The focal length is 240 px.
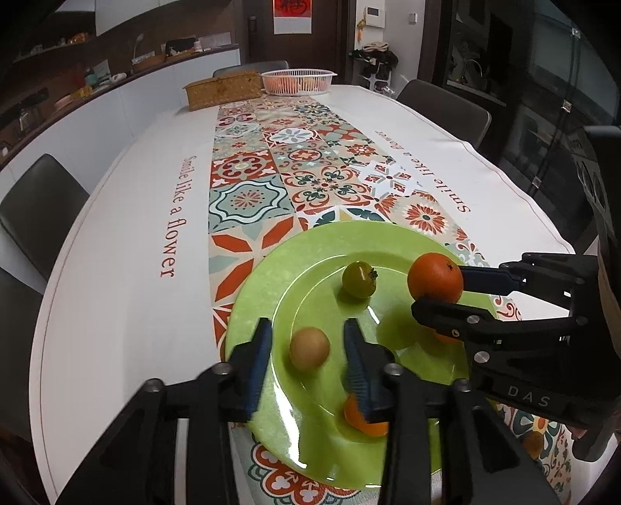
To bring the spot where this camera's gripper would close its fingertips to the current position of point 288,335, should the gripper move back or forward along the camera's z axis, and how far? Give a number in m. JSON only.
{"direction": "forward", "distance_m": 0.036}

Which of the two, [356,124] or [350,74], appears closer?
[356,124]

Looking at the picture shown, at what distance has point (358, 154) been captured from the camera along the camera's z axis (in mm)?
353

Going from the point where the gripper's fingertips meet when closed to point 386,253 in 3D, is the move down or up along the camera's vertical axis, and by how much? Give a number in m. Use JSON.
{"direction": "up", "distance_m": 0.045}

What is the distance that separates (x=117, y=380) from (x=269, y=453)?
14.4 centimetres

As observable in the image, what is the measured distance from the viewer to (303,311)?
18.0cm

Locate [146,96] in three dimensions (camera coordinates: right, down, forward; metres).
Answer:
(-1.121, -1.160, 1.059)

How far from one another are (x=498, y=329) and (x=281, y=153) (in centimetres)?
36.8

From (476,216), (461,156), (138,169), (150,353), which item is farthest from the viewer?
(461,156)

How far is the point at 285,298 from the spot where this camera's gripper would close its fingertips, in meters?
0.052

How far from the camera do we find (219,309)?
0.188 meters

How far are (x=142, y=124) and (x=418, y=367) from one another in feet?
6.483

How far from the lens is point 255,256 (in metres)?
0.221

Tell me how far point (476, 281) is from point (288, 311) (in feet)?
0.456

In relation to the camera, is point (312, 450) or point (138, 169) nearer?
point (312, 450)

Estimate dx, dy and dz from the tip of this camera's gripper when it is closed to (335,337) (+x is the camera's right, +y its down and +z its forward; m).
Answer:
(0.020, 0.019, 0.038)

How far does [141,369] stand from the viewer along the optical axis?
0.150 metres

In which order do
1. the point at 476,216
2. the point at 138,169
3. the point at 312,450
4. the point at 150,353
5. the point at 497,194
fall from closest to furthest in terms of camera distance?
the point at 312,450 → the point at 150,353 → the point at 476,216 → the point at 497,194 → the point at 138,169

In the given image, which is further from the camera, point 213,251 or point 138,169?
point 138,169

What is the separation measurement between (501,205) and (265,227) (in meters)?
0.377

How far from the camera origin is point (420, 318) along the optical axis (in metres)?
0.134

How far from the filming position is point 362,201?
27.5 cm

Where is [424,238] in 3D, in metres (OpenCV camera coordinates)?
(0.112, -0.024, 0.209)

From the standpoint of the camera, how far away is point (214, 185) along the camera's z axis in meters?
0.302

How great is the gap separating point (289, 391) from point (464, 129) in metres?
0.684

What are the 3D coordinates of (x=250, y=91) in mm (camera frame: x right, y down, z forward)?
(-191, -570, 622)

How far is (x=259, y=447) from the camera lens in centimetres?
12.3
